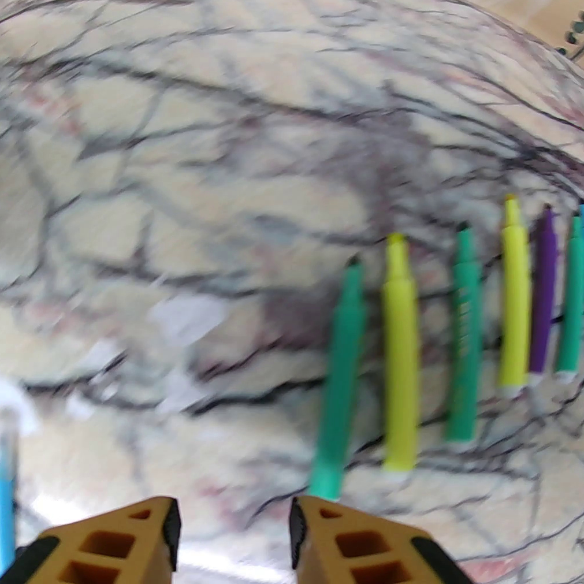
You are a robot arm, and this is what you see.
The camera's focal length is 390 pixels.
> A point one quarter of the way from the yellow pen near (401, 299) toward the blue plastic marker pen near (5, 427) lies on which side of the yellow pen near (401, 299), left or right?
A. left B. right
A
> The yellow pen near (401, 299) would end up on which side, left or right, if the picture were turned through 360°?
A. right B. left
A
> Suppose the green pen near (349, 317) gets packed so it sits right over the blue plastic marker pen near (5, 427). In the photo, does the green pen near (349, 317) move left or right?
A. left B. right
A
